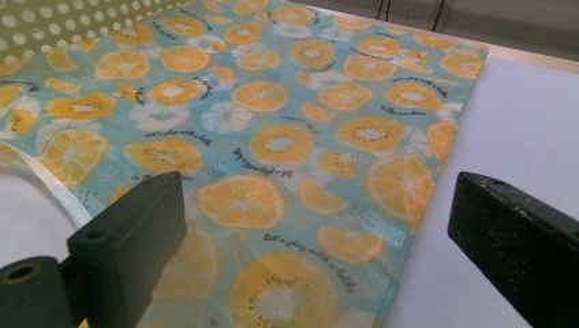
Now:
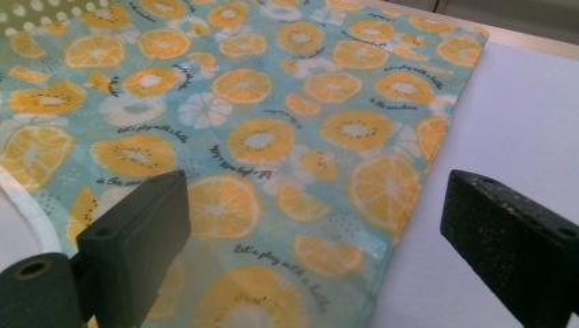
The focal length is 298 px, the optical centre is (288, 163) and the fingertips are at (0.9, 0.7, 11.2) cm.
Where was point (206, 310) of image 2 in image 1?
[241, 292]
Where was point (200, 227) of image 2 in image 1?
[229, 219]
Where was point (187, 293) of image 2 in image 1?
[221, 276]
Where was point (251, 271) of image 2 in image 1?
[281, 256]
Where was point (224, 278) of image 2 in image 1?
[256, 262]
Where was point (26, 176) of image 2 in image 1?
[65, 175]
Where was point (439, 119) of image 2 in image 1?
[447, 123]
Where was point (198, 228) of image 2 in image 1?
[228, 220]
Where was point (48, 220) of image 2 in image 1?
[87, 213]
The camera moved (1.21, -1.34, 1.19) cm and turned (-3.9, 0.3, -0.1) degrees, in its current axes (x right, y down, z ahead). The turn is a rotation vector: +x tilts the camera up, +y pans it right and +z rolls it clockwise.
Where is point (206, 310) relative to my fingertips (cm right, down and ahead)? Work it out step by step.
Same point in image 1: (241, 292)
Lens distortion: small
Corrected for the turn = (241, 292) rotated by (3.9, -0.3, 0.1) degrees = (240, 269)
Shift in y = 269 − 310 = -41 px
Pixels from centre = 269 − 163 = 106 px
Depth = (focal length × move down − pixels from centre × move ahead) ÷ shift = (298 × (-1.34) − 106 × 1.19) ÷ (-41) = (-399.32 − 126.14) ÷ (-41) = -525.46 ÷ (-41) = 12.8 cm
Right of the camera = (x − centre x) × depth ÷ focal length = (206 − 288) × 12.8 ÷ 298 = -3.5 cm
Down from the camera = (y − centre y) × depth ÷ focal length = (310 − 163) × 12.8 ÷ 298 = 6.3 cm
From the fingertips = (right, down, depth) − fingertips = (-3.5, 6.3, 12.8) − (0.9, 0.7, 11.2) = (-4.4, 5.6, 1.6) cm
Would closing now pinch that exact spot? no
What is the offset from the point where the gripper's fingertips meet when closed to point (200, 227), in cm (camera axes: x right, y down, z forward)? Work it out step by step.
Same point in image 1: (229, 219)
Lens distortion: small
Corrected for the turn = (229, 219) rotated by (3.9, -0.3, 0.1) degrees = (228, 198)
Shift in y = 198 − 227 = -29 px
Pixels from centre = 198 − 163 = 35 px
Depth = (focal length × move down − pixels from centre × move ahead) ÷ shift = (298 × (-1.34) − 35 × 1.19) ÷ (-29) = (-399.32 − 41.65) ÷ (-29) = -440.97 ÷ (-29) = 15.2 cm
Right of the camera = (x − centre x) × depth ÷ focal length = (200 − 288) × 15.2 ÷ 298 = -4.5 cm
Down from the camera = (y − centre y) × depth ÷ focal length = (227 − 163) × 15.2 ÷ 298 = 3.3 cm
From the fingertips = (right, down, depth) − fingertips = (-4.5, 3.3, 15.2) − (0.9, 0.7, 11.2) = (-5.4, 2.6, 4.0) cm
Would closing now pinch that exact spot? no
